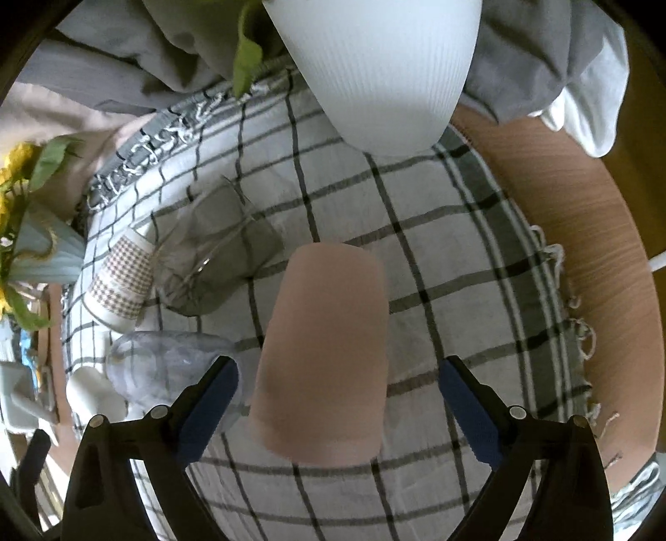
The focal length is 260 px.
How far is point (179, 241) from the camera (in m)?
0.158
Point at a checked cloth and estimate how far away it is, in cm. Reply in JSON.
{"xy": [458, 266], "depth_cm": 16.5}
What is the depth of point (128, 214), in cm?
26.8
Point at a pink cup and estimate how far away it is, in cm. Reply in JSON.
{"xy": [323, 354], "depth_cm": 11.0}
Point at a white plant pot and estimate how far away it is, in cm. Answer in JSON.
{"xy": [375, 71], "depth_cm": 10.7}
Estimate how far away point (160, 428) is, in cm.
5.6
